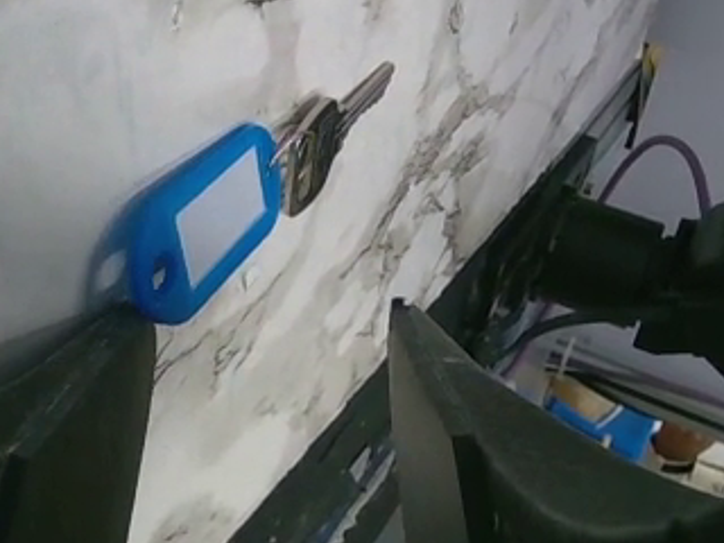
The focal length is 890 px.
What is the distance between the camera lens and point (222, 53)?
0.144 m

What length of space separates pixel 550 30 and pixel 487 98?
7.7 cm

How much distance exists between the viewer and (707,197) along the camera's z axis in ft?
2.503

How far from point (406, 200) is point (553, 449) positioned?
185mm

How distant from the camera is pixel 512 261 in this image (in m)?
0.446

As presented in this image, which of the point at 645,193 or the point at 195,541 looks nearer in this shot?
the point at 195,541

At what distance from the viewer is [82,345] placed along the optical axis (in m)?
0.121

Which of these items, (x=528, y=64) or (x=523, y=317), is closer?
(x=528, y=64)

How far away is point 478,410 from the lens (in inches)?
3.90

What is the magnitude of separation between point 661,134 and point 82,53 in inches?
28.32

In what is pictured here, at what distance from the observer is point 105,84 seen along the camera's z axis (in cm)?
12.0

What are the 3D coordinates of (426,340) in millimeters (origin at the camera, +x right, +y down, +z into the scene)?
(9, 10, 127)

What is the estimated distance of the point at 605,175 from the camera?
72.9 cm

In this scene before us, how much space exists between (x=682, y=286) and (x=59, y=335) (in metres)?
0.383

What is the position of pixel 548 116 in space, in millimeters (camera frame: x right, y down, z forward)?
(90, -76, 434)

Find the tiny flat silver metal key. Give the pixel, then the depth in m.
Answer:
[326, 130], 0.189 m

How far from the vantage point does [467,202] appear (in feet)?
1.125

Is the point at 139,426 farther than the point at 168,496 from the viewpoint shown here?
No
